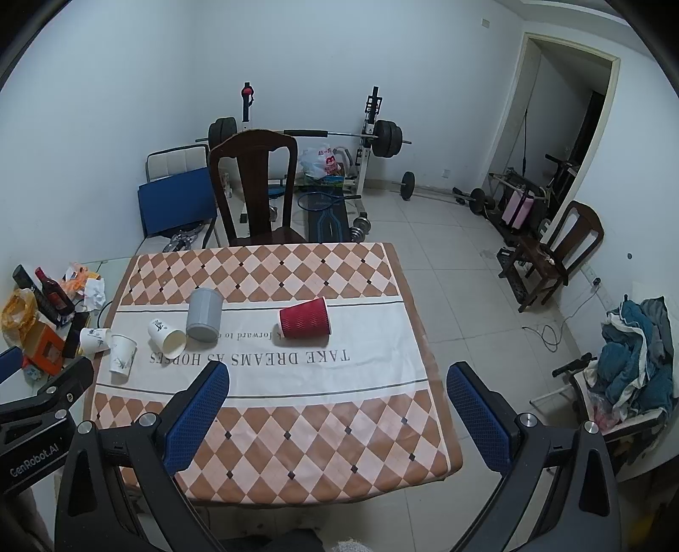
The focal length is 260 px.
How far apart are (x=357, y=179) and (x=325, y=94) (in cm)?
81.9

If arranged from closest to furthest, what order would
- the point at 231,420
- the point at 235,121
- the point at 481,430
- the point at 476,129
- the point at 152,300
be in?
1. the point at 481,430
2. the point at 231,420
3. the point at 152,300
4. the point at 235,121
5. the point at 476,129

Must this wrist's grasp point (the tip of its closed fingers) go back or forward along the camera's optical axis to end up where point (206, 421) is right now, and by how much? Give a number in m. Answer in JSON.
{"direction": "back", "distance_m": 0.044}

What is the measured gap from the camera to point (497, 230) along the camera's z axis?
94.11 inches

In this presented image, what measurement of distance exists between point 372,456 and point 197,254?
72.0 cm

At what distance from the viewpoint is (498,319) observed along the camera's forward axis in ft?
5.225

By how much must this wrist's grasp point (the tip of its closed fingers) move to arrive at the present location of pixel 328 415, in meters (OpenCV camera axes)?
(-0.017, 0.216, 0.346)

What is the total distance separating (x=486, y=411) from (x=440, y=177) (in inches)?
115.64

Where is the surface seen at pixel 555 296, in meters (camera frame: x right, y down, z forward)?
(2.041, 0.076, 1.798)

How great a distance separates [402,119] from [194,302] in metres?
2.295

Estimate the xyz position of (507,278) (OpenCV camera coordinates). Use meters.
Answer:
(1.463, -0.079, 1.897)

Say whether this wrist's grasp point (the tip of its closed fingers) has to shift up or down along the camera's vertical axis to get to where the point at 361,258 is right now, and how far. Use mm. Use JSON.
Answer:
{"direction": "up", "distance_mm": 123}

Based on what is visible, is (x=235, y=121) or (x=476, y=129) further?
(x=476, y=129)

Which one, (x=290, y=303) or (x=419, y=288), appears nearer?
(x=290, y=303)

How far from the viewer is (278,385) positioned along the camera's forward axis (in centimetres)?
50.4

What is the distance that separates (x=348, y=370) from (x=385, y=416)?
0.419ft

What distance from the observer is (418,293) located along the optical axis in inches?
65.20

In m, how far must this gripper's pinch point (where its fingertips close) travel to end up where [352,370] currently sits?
0.439

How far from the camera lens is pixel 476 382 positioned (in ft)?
0.292

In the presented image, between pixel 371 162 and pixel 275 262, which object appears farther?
pixel 371 162

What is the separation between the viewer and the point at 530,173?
2.419 metres

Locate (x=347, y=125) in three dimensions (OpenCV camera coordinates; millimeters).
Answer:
(95, -1405, 1939)

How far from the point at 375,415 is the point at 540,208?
268.9cm

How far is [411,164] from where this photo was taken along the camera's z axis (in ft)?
7.727

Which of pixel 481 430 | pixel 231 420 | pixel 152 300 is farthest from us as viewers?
pixel 152 300

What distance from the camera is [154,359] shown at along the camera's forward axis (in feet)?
1.611

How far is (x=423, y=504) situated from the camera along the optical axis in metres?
0.835
